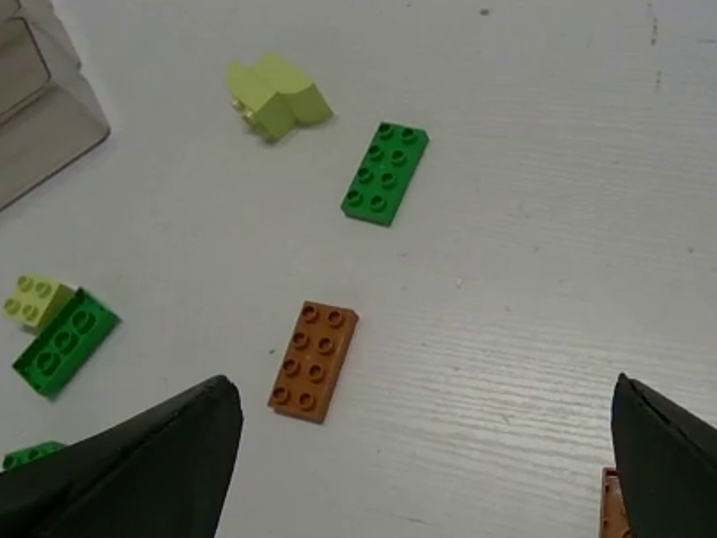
Query: would 60 millimetres of forward travel leave the gripper short of the orange lego at x=301, y=391
Options: No | Yes
Result: Yes
Query: To get my fingers lined up with the orange lego at x=301, y=391, which way and how far do I move sideways?
Options: right: 76 millimetres | left: 76 millimetres
Result: left: 76 millimetres
